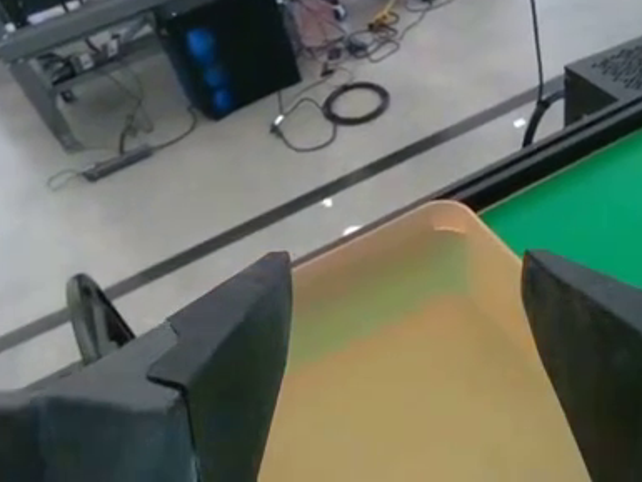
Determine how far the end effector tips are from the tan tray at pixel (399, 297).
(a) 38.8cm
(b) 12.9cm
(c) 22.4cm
c
